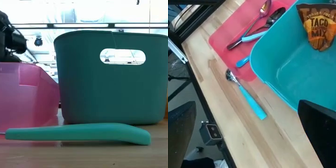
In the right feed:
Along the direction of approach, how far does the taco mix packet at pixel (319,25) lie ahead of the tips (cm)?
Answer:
23.3cm forward.
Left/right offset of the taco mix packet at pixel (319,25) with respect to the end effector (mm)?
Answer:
Estimate: 159mm to the right.
